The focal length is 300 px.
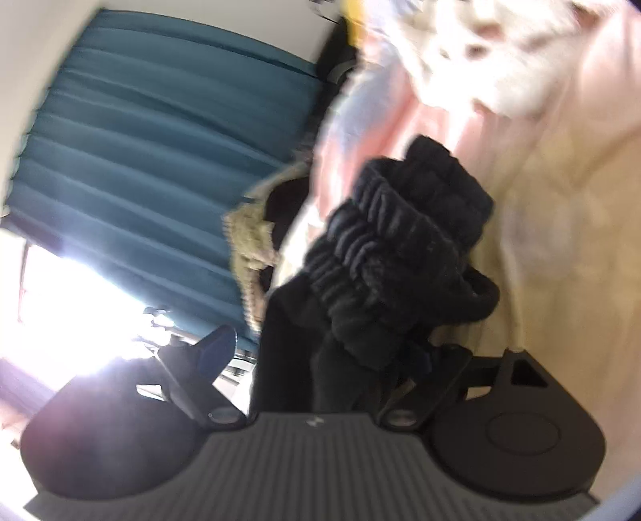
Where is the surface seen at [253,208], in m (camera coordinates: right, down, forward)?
(-0.277, -0.230, 1.329)

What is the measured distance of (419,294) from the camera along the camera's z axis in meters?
0.093

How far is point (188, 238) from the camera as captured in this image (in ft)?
4.881

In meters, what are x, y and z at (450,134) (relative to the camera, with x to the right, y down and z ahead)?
(0.121, -0.111, 0.232)

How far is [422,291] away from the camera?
0.093m

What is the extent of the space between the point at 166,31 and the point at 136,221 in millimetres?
1236

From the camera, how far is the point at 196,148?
1451 millimetres

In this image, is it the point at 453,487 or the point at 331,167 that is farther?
the point at 331,167

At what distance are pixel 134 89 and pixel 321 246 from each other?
1.865 m

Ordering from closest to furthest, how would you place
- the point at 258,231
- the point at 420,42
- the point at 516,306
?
the point at 516,306, the point at 420,42, the point at 258,231

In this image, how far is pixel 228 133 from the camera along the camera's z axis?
4.892 feet

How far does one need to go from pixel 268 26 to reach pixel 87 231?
153.4cm

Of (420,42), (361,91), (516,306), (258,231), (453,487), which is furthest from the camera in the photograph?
(258,231)

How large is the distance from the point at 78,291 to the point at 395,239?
2038mm

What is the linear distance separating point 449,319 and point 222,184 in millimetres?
1569

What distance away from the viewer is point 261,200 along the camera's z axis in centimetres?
125.7

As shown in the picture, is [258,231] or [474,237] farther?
[258,231]

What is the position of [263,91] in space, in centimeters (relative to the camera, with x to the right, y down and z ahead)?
(-29.4, -96.3, 152.2)

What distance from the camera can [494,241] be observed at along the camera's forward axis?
148 millimetres

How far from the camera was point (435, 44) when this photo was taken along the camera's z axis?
20.7 centimetres

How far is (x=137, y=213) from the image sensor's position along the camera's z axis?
139.4 cm

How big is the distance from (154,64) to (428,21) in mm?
1779
